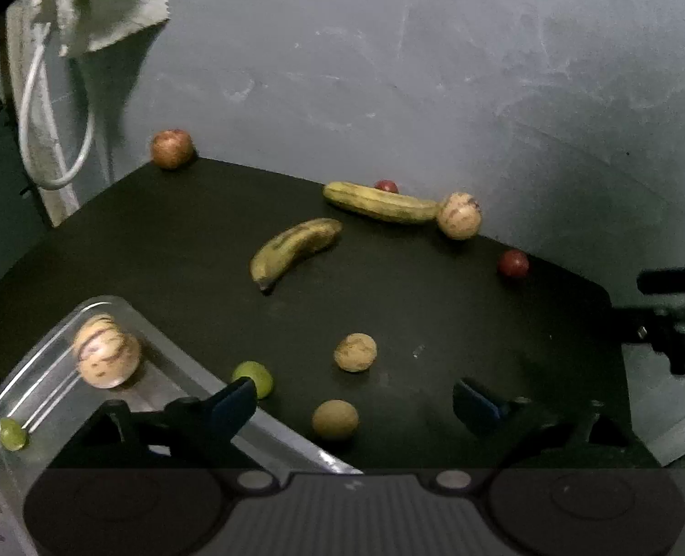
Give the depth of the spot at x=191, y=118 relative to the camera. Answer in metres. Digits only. 0.440
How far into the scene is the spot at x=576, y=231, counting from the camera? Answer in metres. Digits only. 0.331
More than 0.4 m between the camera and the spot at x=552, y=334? No
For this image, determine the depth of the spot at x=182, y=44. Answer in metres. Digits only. 0.358
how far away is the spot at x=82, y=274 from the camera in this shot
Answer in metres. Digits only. 0.284
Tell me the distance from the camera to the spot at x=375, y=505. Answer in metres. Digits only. 0.050
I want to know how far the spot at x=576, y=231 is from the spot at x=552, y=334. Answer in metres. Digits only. 0.142
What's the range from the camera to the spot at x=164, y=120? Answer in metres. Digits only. 0.458
